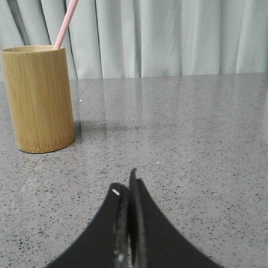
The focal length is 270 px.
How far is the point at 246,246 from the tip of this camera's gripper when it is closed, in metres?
0.143

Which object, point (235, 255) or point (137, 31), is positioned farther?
point (137, 31)

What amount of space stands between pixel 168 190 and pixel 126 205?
7.66 inches

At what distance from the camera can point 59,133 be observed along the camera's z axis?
360 millimetres

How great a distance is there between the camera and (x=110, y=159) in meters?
0.342

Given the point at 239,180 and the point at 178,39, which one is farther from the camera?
the point at 178,39

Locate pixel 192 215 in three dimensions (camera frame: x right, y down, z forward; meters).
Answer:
(0.052, 0.072, 0.248)

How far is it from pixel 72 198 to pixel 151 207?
199mm

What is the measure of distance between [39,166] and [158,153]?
149 millimetres

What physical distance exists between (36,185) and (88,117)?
203 millimetres

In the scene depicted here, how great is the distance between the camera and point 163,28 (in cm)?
71.1

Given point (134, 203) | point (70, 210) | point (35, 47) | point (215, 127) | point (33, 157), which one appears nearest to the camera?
point (134, 203)

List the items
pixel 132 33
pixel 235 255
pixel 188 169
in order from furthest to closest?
pixel 132 33, pixel 188 169, pixel 235 255

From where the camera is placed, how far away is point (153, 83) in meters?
0.693

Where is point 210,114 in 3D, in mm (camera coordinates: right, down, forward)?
(130, -33, 476)

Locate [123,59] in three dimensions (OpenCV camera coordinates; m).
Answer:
(-0.030, -0.206, 0.754)

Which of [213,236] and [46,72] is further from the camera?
[46,72]

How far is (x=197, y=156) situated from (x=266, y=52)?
0.532 meters

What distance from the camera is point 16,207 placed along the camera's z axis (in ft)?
0.865

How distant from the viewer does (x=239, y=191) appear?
27.8cm

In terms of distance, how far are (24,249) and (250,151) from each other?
27.7 centimetres

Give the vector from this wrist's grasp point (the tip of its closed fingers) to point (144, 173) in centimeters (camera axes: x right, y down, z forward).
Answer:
(1.4, 1.5, 19.5)

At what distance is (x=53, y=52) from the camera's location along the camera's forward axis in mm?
320

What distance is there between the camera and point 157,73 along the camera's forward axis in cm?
76.5

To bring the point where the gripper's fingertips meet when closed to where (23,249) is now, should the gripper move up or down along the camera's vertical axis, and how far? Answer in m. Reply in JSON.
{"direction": "down", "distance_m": 0.061}

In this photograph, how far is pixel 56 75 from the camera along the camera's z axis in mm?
332

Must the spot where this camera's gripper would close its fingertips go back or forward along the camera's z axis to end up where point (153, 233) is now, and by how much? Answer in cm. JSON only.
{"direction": "back", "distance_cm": 4.1}
